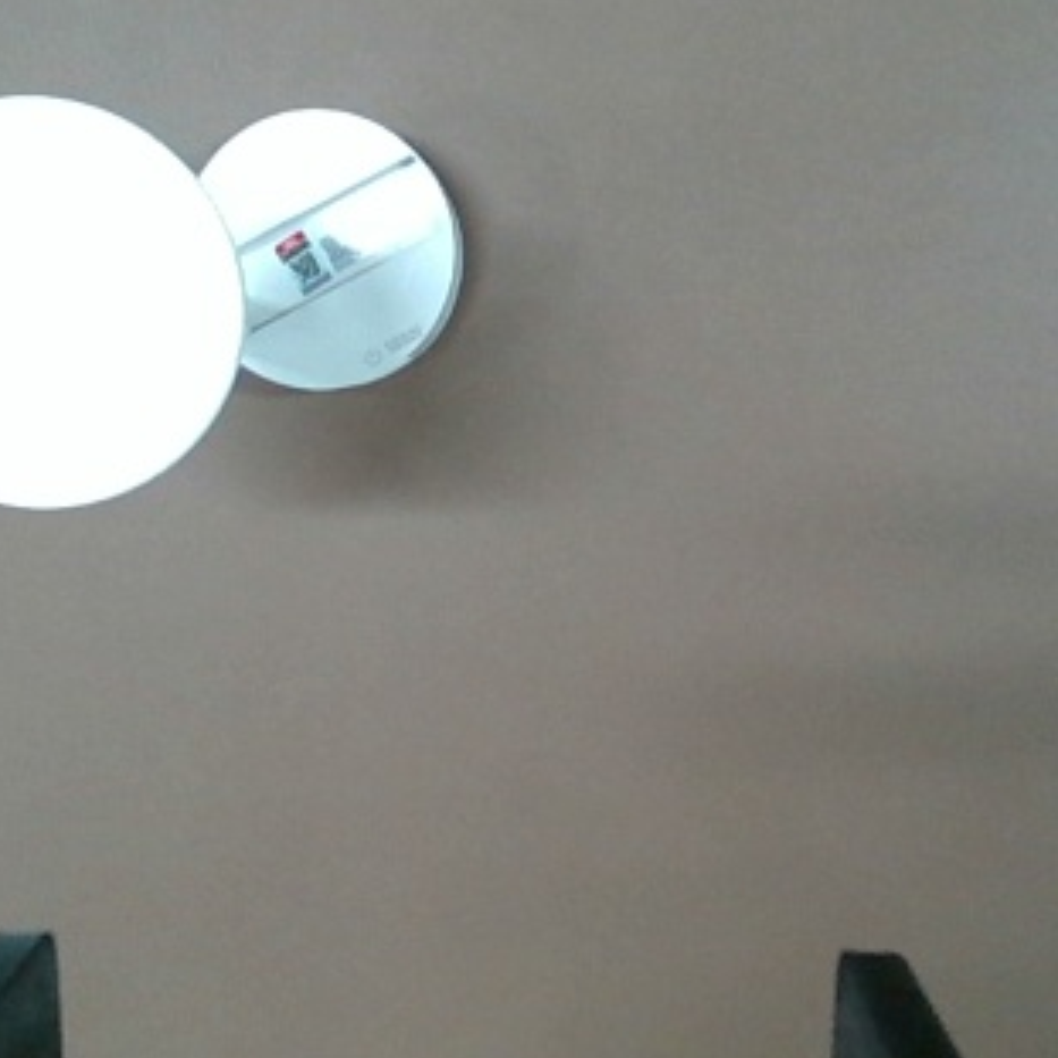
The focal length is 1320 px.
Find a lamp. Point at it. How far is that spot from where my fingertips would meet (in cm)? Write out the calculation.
Where the fingertips would meet: at (448, 1026), depth ≈ 16.4 cm
Lamp: at (49, 301), depth ≈ 37.6 cm
Ahead = object depth − fingertip depth = 37.6 − 16.4 = 21.2 cm
Right of the fingertips ≈ -12.7 cm
Down from the fingertips ≈ -12.7 cm
Total distance = √(ahead² + right² + down²) = √(21.2² + (-12.7)² + (-12.7)²) = 27.8 cm
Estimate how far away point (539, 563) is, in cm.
60.5
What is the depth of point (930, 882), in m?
0.617
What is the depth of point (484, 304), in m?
0.591
